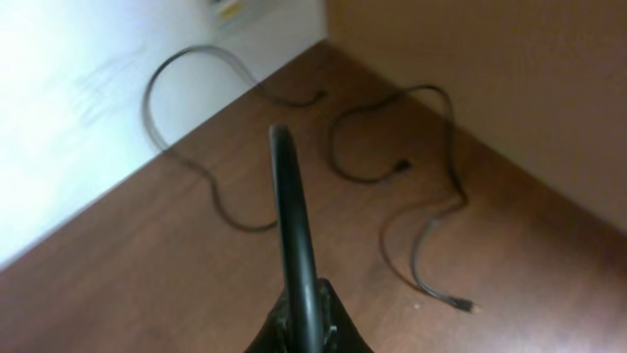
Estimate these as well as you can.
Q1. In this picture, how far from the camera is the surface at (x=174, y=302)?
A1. Roughly 45.9 centimeters

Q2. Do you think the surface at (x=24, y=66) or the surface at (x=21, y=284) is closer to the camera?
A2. The surface at (x=24, y=66)

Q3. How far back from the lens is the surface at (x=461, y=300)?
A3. Roughly 42.0 centimeters

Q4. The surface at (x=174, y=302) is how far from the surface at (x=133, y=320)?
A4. Roughly 6.2 centimeters

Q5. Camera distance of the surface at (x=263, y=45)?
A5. Roughly 60.2 centimeters

